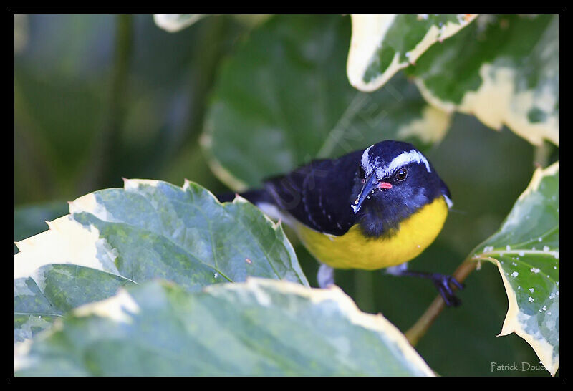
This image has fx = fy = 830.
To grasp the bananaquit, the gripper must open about 4.3cm.
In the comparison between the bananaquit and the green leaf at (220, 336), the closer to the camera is the green leaf.
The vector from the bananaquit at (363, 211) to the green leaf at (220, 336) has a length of 9.1cm.
